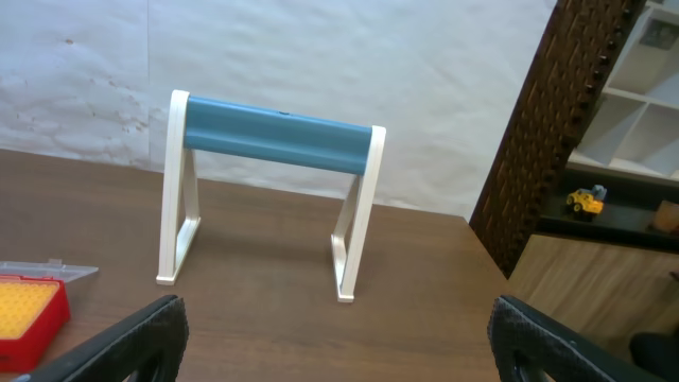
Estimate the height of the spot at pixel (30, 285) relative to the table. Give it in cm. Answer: 5.3
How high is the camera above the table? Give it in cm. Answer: 42.8
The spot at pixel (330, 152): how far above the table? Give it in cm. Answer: 23.4
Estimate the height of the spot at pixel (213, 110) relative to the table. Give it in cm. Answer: 26.2
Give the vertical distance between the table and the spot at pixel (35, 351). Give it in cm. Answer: 1.6
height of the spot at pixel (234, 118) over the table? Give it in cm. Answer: 25.7
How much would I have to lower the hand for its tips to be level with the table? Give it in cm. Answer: 35.5
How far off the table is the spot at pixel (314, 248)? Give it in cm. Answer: 0.0
